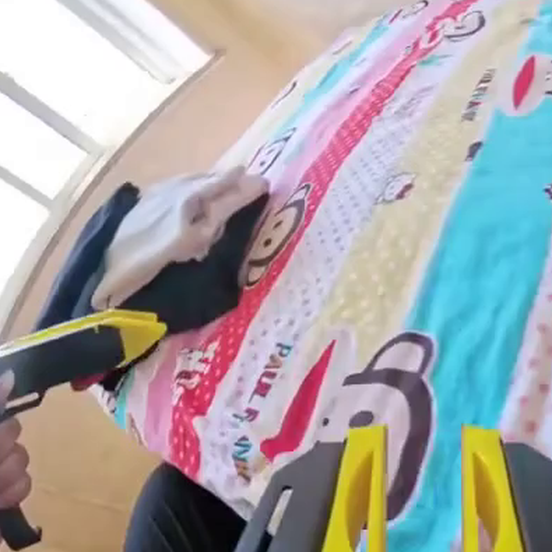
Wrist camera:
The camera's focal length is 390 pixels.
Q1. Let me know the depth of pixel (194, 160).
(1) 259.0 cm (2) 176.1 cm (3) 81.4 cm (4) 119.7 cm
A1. (2)

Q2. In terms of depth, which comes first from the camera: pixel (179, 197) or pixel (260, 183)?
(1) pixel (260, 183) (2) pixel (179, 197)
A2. (2)

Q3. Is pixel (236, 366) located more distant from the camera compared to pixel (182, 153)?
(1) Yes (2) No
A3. (2)

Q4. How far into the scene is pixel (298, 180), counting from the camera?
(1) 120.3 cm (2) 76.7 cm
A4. (2)

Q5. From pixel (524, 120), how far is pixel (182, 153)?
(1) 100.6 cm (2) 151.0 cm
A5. (2)

